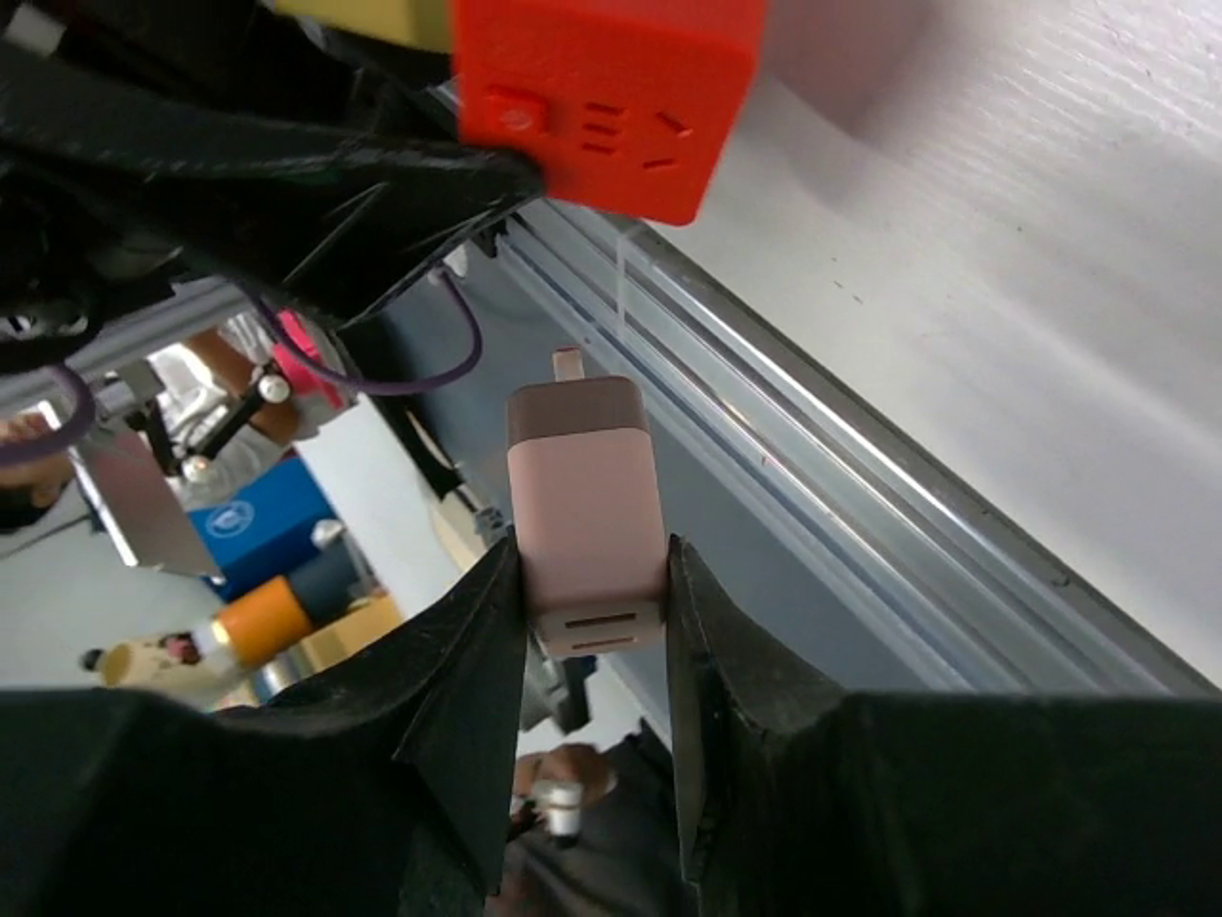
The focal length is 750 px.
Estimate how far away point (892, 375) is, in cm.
22.7
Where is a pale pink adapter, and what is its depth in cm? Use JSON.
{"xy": [583, 476], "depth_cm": 13.3}
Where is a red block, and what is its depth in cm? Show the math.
Location: (621, 94)
Endpoints: (463, 111), (736, 111)
Size in pixels = 736 - 463 = 273 px
Physical size ≈ 5.9 cm
Depth = focal length · physical size / size in pixels = 750 · 5.9 / 273 = 16.2 cm
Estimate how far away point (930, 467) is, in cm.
23.6
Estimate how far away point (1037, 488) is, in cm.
20.3
